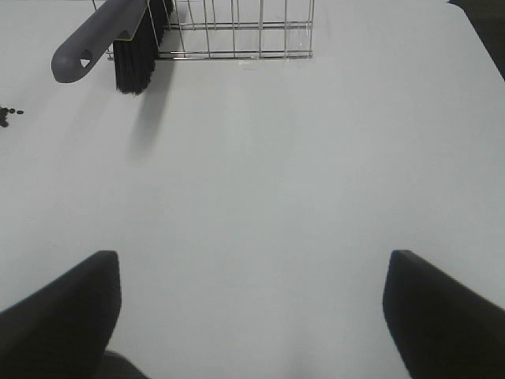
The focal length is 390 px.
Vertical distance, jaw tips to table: 232mm
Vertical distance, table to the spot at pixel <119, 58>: 49mm
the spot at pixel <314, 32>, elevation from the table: 0mm
